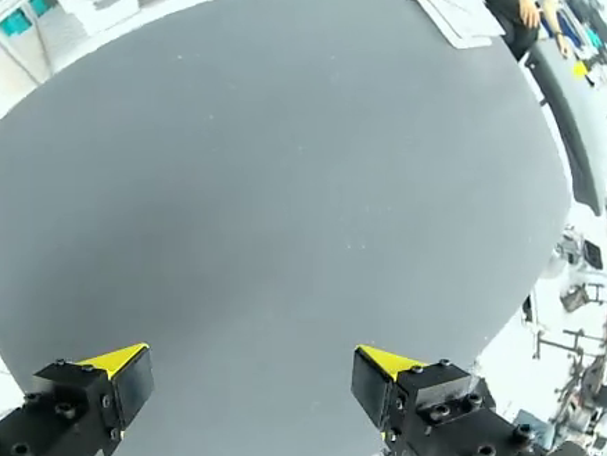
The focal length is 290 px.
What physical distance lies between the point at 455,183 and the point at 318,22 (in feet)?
1.002

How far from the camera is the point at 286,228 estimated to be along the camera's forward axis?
0.317m

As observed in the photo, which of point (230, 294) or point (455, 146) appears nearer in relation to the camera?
point (230, 294)

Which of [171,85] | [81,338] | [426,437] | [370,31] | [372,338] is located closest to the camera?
[426,437]

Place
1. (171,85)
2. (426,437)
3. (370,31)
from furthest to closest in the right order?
1. (370,31)
2. (171,85)
3. (426,437)

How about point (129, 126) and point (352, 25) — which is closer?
point (129, 126)

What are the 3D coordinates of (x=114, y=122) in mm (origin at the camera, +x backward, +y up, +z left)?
(-268, 126, 208)

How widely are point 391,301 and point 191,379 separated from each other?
25.6 centimetres

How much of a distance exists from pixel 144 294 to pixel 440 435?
0.963 ft

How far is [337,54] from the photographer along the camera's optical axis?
1.168ft

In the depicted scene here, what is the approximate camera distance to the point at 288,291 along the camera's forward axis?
31.4 centimetres

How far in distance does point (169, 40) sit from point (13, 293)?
37.6 centimetres

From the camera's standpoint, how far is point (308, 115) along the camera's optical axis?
1.098 feet

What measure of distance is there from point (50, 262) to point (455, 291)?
0.531m

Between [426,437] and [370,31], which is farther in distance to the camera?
[370,31]

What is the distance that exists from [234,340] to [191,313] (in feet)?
0.180

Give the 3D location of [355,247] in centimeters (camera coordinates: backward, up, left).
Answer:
(-34.0, -2.2, -6.1)

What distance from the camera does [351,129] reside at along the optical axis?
350 millimetres

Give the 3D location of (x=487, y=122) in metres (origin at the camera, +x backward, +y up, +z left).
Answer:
(-0.441, 0.196, -0.347)

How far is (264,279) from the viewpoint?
1.006 ft

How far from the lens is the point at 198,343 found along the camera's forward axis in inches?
11.06

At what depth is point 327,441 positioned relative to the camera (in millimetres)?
318

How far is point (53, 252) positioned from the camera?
237mm
